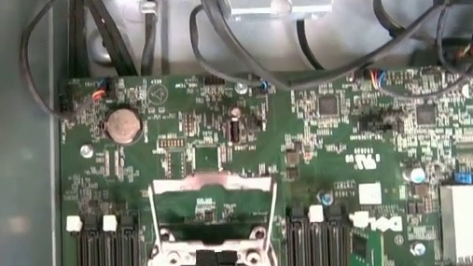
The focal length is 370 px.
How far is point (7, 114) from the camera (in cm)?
17.1
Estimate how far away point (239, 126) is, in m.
0.210
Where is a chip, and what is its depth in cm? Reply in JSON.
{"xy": [327, 103], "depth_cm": 22.1}
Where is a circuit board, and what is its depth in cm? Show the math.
Location: (340, 166)
Edge pixels: (60, 187), (440, 211)
Apparent size = √((440 − 60)² + (211 − 187)²) = 381 px
True size ≈ 22.7 cm
Depth = focal length × true size / apparent size = 370 × 22.7 / 381 = 22.0 cm
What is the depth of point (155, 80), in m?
0.225
